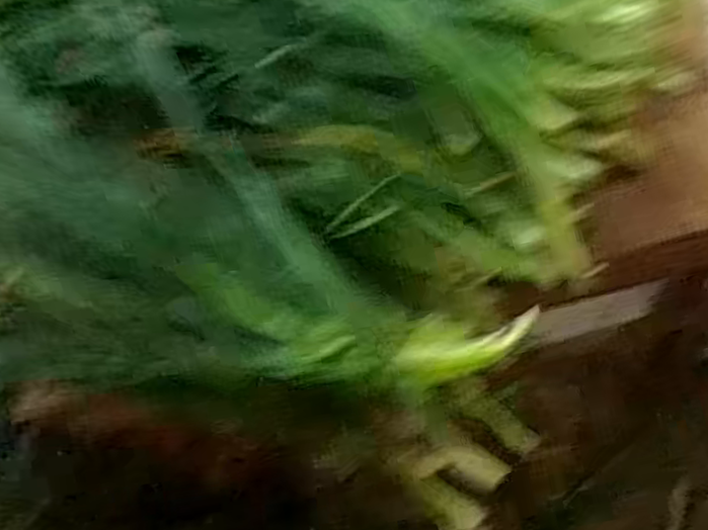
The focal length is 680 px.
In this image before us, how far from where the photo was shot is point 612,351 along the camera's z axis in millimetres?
813

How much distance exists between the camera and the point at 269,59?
1.606ft

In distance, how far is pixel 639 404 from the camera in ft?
2.573

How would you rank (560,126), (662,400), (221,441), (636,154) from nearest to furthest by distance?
(560,126) < (636,154) < (662,400) < (221,441)

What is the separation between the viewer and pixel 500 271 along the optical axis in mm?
431

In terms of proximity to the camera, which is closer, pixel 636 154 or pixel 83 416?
pixel 636 154

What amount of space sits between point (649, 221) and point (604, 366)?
36.5 centimetres

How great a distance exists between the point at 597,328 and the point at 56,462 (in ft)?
1.983

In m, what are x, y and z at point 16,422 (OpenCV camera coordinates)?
(-0.290, 0.145, 0.681)

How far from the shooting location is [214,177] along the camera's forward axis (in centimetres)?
47.2

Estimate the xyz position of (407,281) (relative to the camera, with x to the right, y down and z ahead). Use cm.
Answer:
(3.8, 1.2, 45.4)

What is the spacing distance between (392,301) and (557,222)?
0.392ft

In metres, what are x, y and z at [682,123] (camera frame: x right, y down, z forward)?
(0.252, -0.110, 0.497)

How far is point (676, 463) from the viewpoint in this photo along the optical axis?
748mm

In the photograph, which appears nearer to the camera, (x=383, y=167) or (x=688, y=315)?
(x=383, y=167)

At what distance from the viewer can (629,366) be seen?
80.3cm

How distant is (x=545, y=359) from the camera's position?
0.825 meters

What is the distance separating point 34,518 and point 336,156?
471 mm

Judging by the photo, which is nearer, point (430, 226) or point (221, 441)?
point (430, 226)

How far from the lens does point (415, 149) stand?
0.446 metres

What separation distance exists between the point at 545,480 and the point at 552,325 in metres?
0.195

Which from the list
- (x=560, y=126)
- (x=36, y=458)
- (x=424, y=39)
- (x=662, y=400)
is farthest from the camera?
(x=662, y=400)

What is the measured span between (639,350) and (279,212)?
0.553 metres
